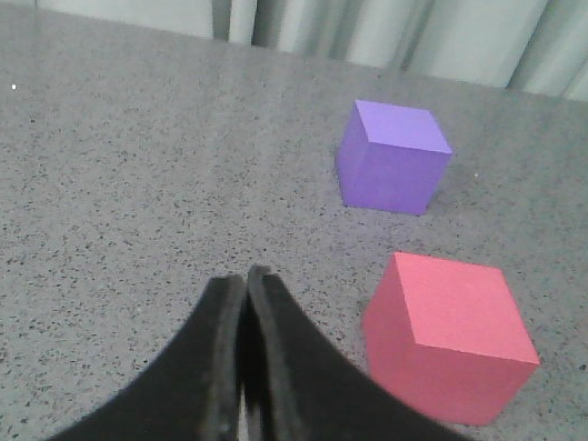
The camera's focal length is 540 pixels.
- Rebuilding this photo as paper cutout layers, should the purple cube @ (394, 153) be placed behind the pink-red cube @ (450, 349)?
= yes
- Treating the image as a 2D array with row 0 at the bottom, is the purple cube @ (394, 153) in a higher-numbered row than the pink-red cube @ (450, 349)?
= yes
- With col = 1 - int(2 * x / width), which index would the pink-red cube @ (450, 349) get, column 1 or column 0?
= column 0
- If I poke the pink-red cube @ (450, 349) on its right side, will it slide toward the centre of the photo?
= yes
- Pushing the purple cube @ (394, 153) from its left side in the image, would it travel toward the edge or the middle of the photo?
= the edge
